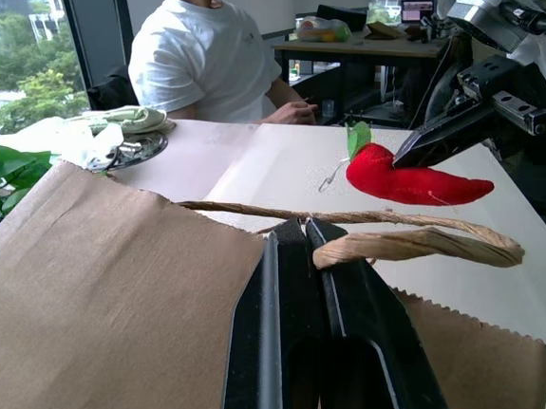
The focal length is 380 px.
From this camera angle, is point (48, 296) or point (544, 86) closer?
point (48, 296)

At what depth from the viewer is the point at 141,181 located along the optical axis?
538 mm

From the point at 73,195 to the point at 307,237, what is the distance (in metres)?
0.091

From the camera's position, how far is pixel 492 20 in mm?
210

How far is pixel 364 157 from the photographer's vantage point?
0.252m

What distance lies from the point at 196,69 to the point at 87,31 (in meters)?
0.334

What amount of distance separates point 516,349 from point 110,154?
0.582m

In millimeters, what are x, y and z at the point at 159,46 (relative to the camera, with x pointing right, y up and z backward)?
(-253, 353, -847)

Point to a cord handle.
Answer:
(418, 243)

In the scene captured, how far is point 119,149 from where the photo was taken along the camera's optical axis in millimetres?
593

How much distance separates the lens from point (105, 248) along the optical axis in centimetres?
11.7

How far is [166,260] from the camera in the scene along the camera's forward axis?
112 millimetres

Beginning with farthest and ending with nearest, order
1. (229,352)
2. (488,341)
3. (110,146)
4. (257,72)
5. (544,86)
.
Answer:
(257,72) > (110,146) > (544,86) > (488,341) > (229,352)

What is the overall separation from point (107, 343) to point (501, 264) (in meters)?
0.101

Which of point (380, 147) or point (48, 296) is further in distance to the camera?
point (380, 147)

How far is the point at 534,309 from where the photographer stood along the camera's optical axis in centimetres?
28.1

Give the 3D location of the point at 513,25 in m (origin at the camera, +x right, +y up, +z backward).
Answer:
(0.134, 0.100, -0.210)

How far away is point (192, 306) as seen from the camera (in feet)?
0.335
